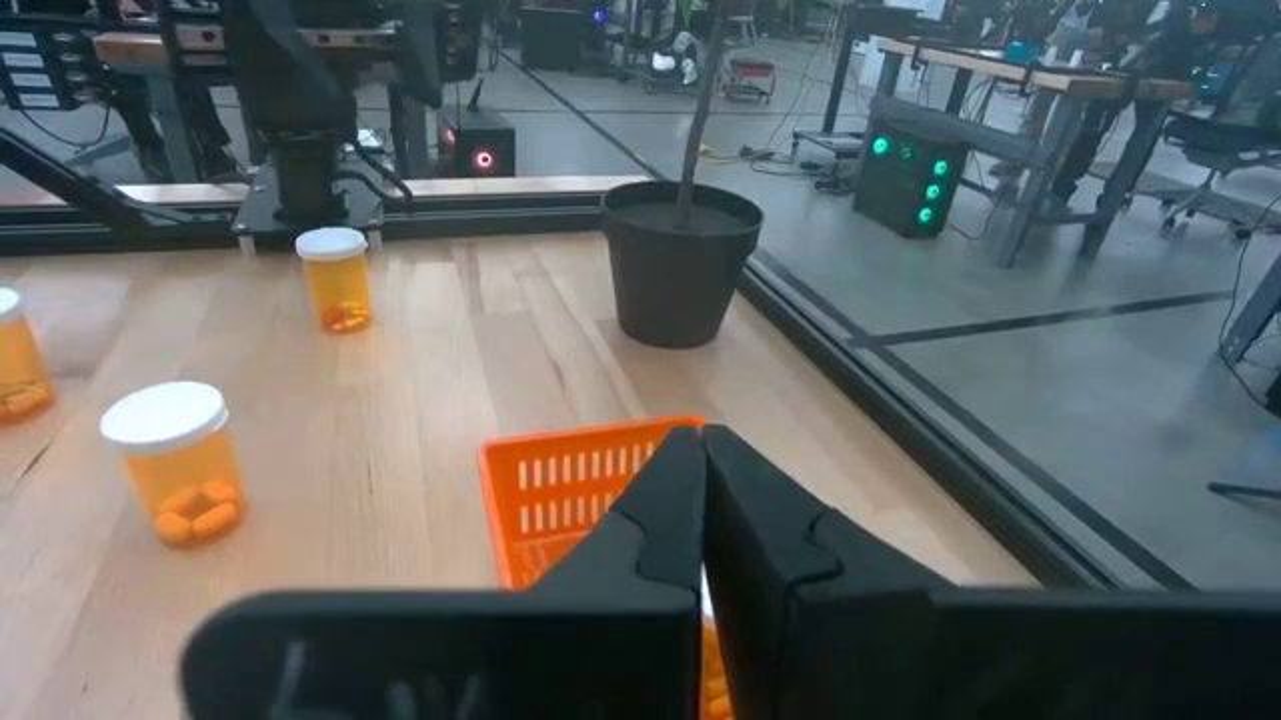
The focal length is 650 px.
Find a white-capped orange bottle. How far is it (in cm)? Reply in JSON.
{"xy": [167, 421], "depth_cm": 28.0}
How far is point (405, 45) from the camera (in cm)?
41.3
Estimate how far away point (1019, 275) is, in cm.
306.6
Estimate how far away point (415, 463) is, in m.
0.360
